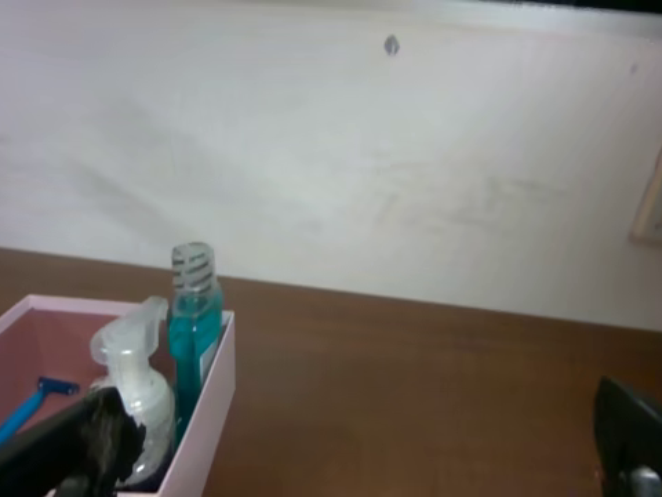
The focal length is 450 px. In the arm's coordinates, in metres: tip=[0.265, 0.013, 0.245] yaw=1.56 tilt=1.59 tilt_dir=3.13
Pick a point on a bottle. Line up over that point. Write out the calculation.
Bottle: at (197, 303)
Going straight down, the gripper lands: below the picture
Offset right in the picture ≈ -0.100 m
Offset up in the picture ≈ 0.222 m
Picture right, in the arm's axes = (cos(yaw), sin(yaw)) = (cos(1.56), sin(1.56)) = (0.011, 1.000)
Picture up, in the arm's axes = (-sin(yaw), cos(yaw)) = (-1.000, 0.011)
Move = offset right × picture right + offset up × picture up = -0.100 × (0.011, 1.000) + 0.222 × (-1.000, 0.011) = (-0.223, -0.098) m
Goal = tip + move = (0.265, 0.013) + (-0.223, -0.098) = (0.042, -0.085) m
Distance to move = √((-0.223)² + (-0.098)²) = 0.244 m
Lined up already (within 0.02 m)? 0.244 ≥ 0.02, so no
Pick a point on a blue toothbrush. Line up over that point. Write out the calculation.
Blue toothbrush: at (50, 385)
Going straight down, the gripper lands: below the picture
Offset right in the picture ≈ -0.257 m
Offset up in the picture ≈ 0.259 m
Picture right, in the arm's axes = (cos(yaw), sin(yaw)) = (cos(1.56), sin(1.56)) = (0.011, 1.000)
Picture up, in the arm's axes = (-sin(yaw), cos(yaw)) = (-1.000, 0.011)
Move = offset right × picture right + offset up × picture up = -0.257 × (0.011, 1.000) + 0.259 × (-1.000, 0.011) = (-0.262, -0.254) m
Goal = tip + move = (0.265, 0.013) + (-0.262, -0.254) = (0.003, -0.241) m
Distance to move = √((-0.262)² + (-0.254)²) = 0.365 m
Lined up already (within 0.02 m)? 0.365 ≥ 0.02, so no
